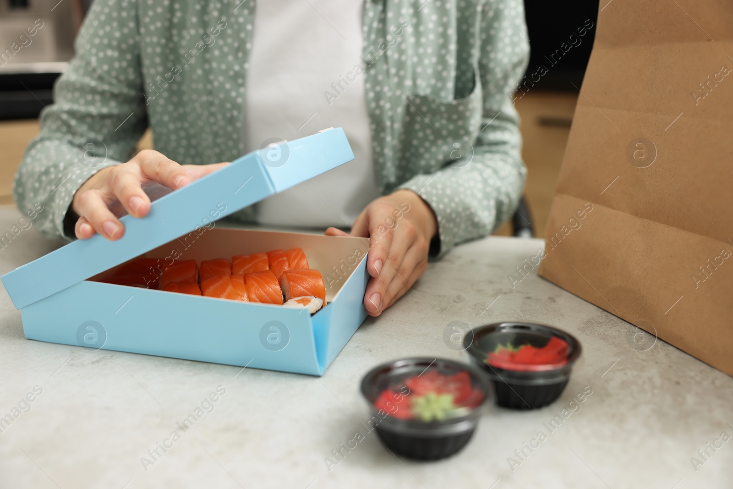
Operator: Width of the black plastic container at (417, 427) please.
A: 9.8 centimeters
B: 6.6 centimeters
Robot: B
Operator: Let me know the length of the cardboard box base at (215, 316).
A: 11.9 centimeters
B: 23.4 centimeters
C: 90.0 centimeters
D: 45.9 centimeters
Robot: B
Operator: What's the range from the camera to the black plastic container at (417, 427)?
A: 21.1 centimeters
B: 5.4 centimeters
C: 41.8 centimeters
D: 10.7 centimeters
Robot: C
